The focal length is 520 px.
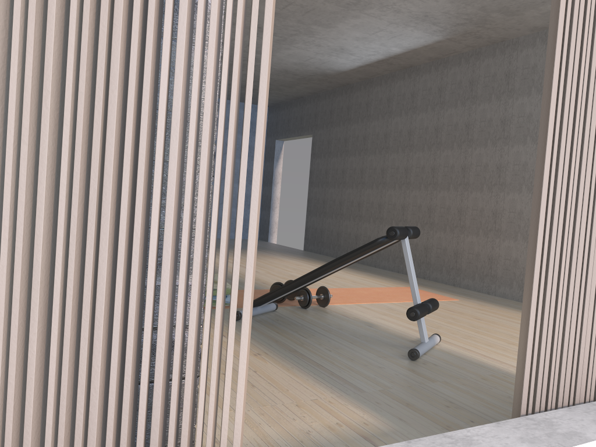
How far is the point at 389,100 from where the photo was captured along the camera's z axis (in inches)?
286

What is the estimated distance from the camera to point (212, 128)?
106 centimetres

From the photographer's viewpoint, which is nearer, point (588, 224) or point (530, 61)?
point (588, 224)

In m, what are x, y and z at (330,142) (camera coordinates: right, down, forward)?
(0.55, -1.35, 8.57)

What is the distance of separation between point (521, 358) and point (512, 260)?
4096mm

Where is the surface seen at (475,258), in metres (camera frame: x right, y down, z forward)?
(2.00, 0.40, 5.83)

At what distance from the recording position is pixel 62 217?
2.97ft

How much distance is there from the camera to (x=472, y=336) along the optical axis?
3643mm

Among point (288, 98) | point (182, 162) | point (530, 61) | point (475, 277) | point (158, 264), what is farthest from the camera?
point (288, 98)

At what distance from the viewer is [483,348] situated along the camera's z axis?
3329mm

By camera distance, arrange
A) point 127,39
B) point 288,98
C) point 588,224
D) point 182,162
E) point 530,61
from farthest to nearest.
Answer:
point 288,98 > point 530,61 > point 588,224 > point 182,162 > point 127,39

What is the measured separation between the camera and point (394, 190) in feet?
23.3

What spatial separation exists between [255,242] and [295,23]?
16.3ft

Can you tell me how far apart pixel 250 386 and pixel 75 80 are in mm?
1744

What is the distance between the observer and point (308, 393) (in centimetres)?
231

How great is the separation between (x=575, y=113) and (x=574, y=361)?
799 mm

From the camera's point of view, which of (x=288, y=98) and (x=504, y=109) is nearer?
(x=504, y=109)

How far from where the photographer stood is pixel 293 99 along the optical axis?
32.0 ft

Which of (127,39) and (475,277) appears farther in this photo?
(475,277)

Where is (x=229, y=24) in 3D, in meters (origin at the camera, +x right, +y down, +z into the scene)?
(-0.14, -0.40, 1.03)

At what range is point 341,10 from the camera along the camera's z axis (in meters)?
5.10

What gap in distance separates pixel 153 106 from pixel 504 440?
3.95 feet

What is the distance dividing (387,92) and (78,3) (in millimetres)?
6791
